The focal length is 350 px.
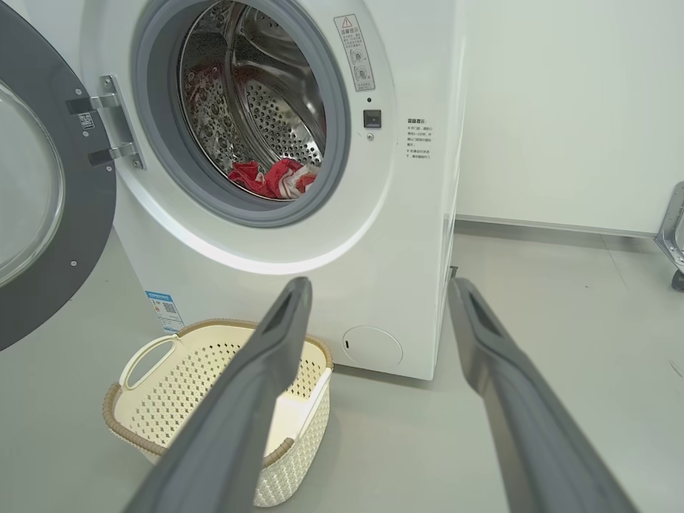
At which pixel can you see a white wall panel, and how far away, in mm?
(573,106), 771 mm

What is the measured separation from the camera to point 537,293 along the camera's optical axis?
0.808m

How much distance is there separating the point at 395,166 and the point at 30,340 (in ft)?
2.909

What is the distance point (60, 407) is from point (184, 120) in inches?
21.36

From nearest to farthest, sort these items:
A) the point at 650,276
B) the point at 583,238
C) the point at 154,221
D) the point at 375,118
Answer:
the point at 375,118
the point at 154,221
the point at 650,276
the point at 583,238

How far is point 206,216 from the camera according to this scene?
1.848ft

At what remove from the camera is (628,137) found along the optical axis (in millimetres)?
764

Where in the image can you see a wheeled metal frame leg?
(673, 218)

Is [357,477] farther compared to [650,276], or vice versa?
[650,276]

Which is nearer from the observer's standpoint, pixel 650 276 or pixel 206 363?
pixel 206 363

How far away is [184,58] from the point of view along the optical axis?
20.62 inches

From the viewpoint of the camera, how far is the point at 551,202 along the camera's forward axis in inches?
36.14

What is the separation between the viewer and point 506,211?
3.213 ft

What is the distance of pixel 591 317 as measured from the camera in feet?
2.373

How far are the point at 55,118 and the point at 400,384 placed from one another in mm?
620

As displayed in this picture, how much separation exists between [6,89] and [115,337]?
0.550 metres

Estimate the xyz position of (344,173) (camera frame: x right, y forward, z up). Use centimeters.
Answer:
(0.3, 44.7, 10.5)

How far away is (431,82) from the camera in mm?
344

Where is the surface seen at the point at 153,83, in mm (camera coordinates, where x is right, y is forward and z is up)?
(-255, 485, 235)
